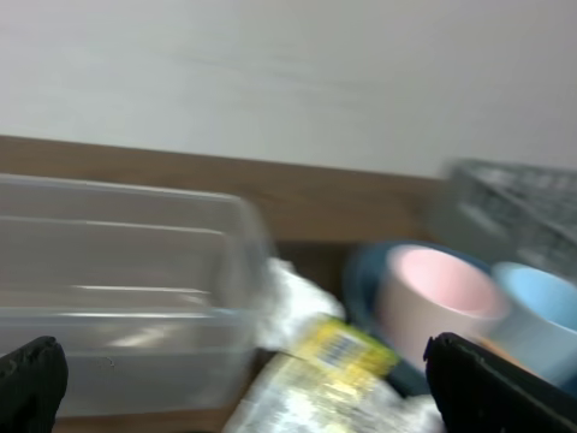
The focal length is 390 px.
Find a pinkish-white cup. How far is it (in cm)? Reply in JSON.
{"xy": [423, 308], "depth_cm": 26.5}
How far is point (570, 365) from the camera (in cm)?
28.4
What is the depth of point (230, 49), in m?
0.543
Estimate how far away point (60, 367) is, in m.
0.095
